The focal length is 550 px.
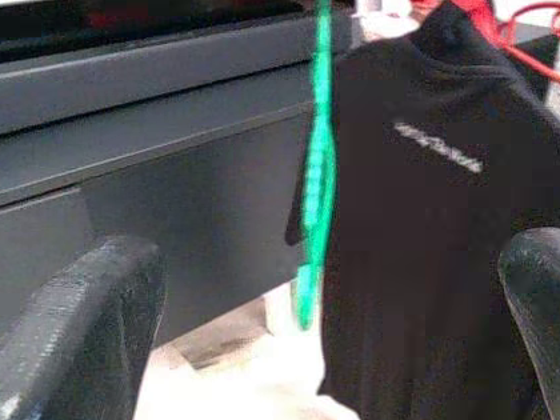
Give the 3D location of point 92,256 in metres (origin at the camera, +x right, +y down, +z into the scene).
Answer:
(-0.030, 0.008, 0.088)

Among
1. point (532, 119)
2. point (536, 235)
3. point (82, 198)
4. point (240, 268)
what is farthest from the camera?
point (240, 268)

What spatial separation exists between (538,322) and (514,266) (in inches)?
0.57

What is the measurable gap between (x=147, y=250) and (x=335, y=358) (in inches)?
27.16

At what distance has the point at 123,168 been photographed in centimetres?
70.5

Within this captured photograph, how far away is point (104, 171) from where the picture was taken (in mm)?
691

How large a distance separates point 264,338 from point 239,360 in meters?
0.083

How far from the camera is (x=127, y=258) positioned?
8.9cm

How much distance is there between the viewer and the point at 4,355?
6.4 centimetres

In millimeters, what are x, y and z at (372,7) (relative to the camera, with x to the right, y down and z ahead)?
(198, -430, 1159)

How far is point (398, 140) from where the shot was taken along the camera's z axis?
48.9 cm

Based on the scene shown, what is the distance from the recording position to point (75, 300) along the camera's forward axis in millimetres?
72

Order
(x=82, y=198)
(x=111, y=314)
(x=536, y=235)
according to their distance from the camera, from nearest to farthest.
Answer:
1. (x=111, y=314)
2. (x=536, y=235)
3. (x=82, y=198)

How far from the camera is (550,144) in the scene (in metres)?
0.375

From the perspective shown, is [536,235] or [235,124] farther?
[235,124]

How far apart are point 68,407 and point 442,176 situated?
1.419 ft

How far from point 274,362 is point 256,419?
14.2 cm

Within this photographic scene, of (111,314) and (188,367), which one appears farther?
(188,367)

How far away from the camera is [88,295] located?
7.4cm

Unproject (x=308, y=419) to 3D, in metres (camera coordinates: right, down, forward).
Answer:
(0.054, 0.392, 0.999)

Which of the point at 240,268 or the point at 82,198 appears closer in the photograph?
the point at 82,198

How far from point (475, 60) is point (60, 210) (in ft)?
1.640

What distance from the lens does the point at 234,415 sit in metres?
1.011
